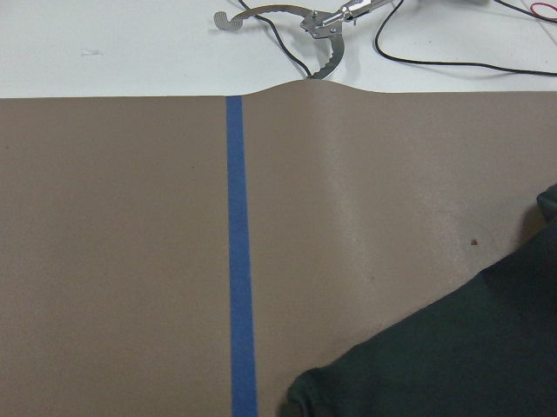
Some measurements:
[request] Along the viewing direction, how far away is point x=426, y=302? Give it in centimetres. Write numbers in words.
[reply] Nineteen centimetres
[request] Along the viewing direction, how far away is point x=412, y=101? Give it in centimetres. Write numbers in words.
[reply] Twenty-seven centimetres
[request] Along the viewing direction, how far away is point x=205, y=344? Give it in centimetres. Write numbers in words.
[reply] Seventeen centimetres
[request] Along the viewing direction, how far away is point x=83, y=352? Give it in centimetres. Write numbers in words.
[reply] Seventeen centimetres
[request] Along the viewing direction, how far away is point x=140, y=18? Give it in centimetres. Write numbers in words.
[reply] Forty-nine centimetres
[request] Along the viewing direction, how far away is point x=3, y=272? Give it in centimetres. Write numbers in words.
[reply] Nineteen centimetres
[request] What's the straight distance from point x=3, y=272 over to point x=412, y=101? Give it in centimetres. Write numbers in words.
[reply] Twenty-five centimetres
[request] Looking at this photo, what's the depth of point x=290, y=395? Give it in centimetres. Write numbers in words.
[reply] Sixteen centimetres
